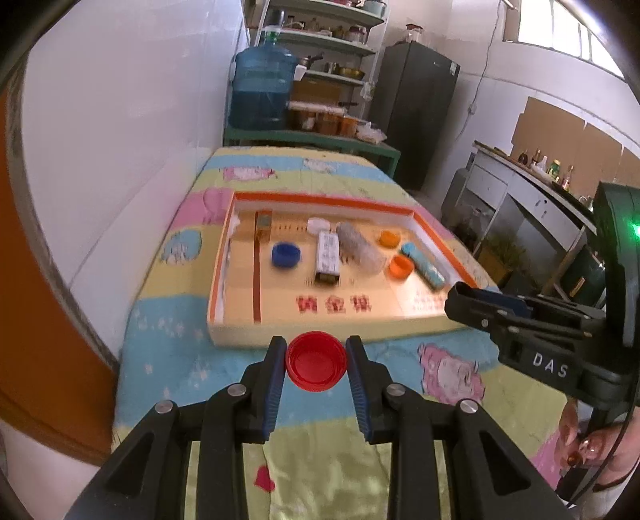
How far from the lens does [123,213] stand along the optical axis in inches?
6.73

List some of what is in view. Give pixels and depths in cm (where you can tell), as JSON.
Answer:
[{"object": "orange-rimmed shallow box", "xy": [320, 330]}, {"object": "red bottle cap", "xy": [316, 366], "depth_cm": 11.9}]

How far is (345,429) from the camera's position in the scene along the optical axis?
0.152 meters

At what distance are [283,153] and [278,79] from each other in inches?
18.44

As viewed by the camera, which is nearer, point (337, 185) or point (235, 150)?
point (337, 185)

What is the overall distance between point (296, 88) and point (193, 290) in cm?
107.4

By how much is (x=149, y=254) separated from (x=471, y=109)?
2.524 metres

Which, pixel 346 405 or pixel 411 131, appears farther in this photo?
pixel 411 131

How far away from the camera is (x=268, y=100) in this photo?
81.0cm

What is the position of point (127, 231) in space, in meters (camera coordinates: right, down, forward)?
(-0.183, -0.046, 0.183)

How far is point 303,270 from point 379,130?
3.596 feet

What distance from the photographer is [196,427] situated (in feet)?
0.209

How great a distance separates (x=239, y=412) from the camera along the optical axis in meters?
0.071

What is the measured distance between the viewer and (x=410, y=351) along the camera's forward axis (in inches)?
8.37

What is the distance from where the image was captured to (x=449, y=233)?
0.442 metres

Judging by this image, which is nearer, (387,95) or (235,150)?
(235,150)

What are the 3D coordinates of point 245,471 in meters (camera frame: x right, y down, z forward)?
(-0.045, 0.123, 0.117)

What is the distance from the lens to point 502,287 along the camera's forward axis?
1119 millimetres
